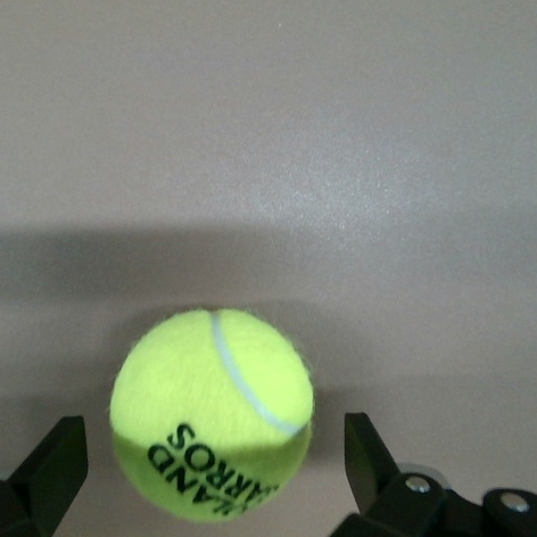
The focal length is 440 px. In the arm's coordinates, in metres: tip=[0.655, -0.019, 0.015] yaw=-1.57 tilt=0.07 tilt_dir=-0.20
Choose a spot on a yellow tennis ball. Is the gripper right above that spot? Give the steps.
Yellow tennis ball: at (213, 395)
Where the gripper would land: (215, 425)
Offset right in the picture ~ 0.001 m
Offset up in the picture ~ 0.023 m
Picture right, in the arm's axes = (cos(yaw), sin(yaw)) = (cos(-1.57), sin(-1.57)) = (0.001, -1.000)
Picture up, in the arm's axes = (-sin(yaw), cos(yaw)) = (1.000, 0.001)
Move = offset right * picture right + offset up * picture up = 0.001 * (0.001, -1.000) + 0.023 * (1.000, 0.001) = (0.023, -0.001) m
Target = tip + move = (0.655, -0.019) + (0.023, -0.001) = (0.678, -0.020) m
Distance to move = sqrt(0.023**2 + (-0.001)**2) = 0.023 m
Lined up (within 0.02 m)? 0.023 >= 0.02, so no
